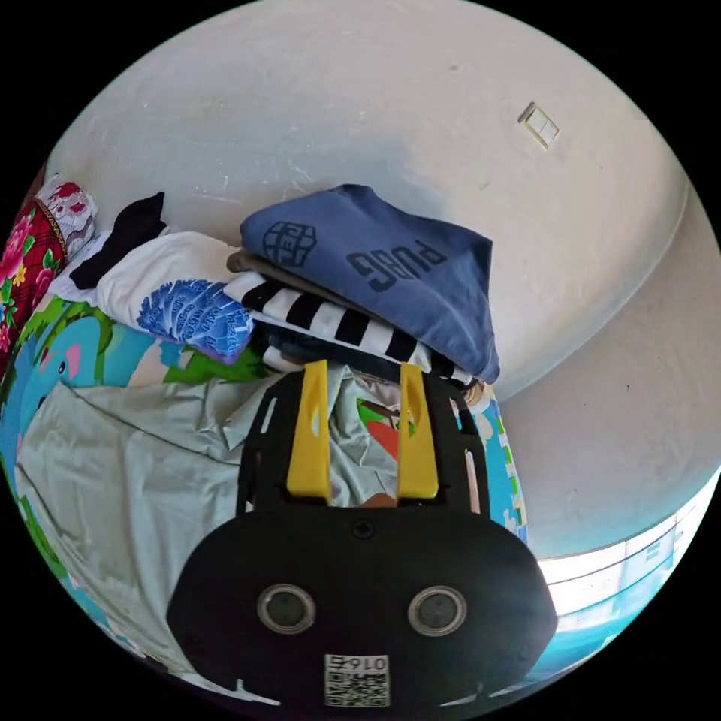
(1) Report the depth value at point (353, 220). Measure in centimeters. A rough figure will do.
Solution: 30
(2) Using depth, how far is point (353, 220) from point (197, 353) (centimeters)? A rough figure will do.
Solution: 36
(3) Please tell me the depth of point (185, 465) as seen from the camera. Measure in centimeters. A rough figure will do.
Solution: 21
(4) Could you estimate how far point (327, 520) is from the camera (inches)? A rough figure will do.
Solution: 2
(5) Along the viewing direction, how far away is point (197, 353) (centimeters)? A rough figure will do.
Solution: 32
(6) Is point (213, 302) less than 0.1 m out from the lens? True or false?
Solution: False.
